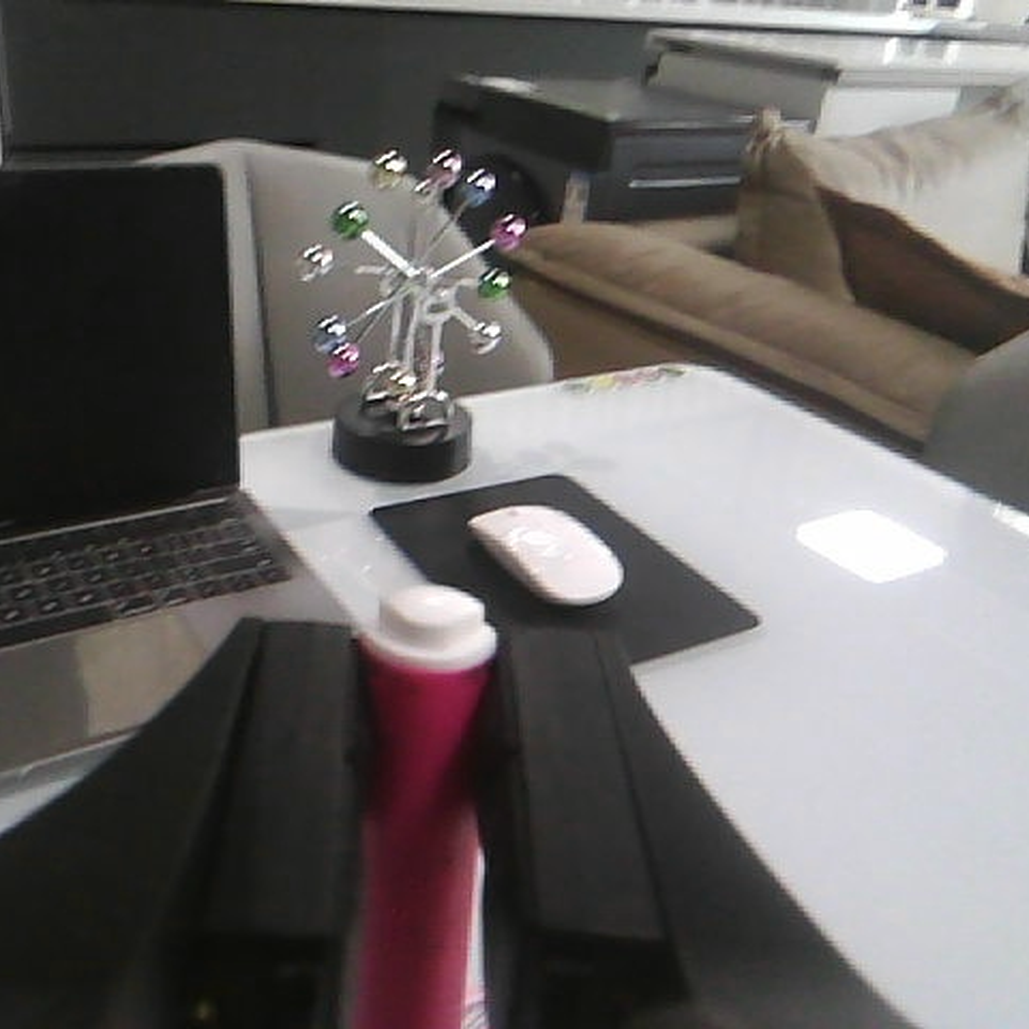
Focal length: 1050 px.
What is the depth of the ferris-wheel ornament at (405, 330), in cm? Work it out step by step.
Real size ~ 23.1 cm
Opposite edges: (375, 477), (443, 150)
Apparent size = sqrt((443 - 375)**2 + (477 - 150)**2) = 334 px
Distance from the camera = focal length * real size / apparent size = 1050 * 23.1 / 334 = 72.6 cm
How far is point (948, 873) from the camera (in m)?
0.459
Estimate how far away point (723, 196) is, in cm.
213.2
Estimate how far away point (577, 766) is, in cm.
9.0
